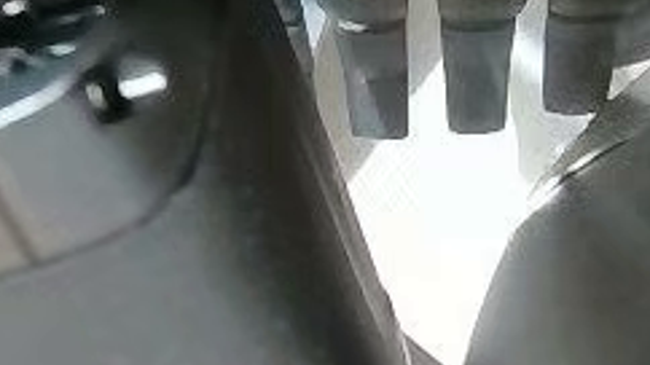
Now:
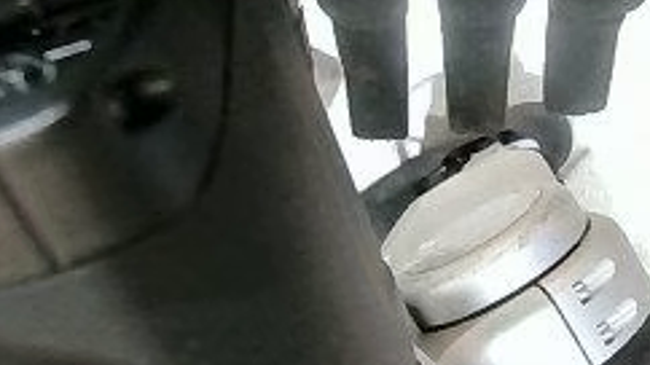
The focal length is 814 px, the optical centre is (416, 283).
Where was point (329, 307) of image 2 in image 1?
on the gripper
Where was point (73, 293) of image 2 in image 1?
on the gripper
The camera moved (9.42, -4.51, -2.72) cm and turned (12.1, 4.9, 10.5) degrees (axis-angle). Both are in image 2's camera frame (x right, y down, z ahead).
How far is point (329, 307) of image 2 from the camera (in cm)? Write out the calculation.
In image 1: it moves with the camera, so can't triangulate
Depth by eye ≈ 6.5 cm
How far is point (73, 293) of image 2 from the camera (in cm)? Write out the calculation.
In image 1: it moves with the camera, so can't triangulate
Depth by eye ≈ 5.3 cm
